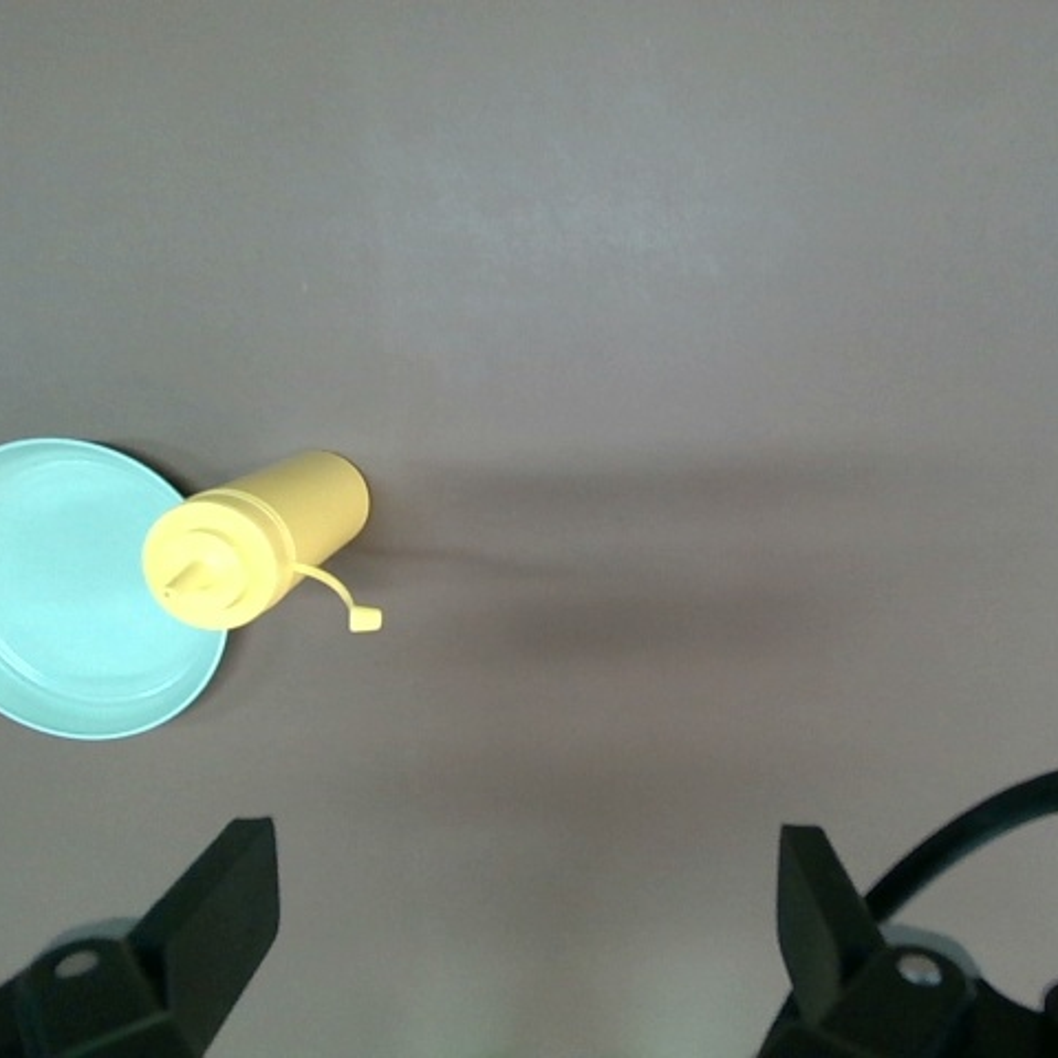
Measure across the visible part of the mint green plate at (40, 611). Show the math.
Actual size ~ 19.7 cm
Edge pixels: (12, 444), (111, 736)
Apparent size = sqrt((111 - 12)**2 + (736 - 444)**2) = 308 px
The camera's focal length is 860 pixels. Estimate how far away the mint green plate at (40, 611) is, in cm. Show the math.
Distance = focal length * actual size / apparent size = 860 * 19.7 / 308 = 55.0 cm
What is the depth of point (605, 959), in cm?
62.2
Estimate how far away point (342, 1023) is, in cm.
63.7
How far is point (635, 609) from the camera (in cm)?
55.9
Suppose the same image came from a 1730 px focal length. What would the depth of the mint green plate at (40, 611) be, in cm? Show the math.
Distance = focal length * actual size / apparent size = 1730 * 19.7 / 308 = 110.7 cm
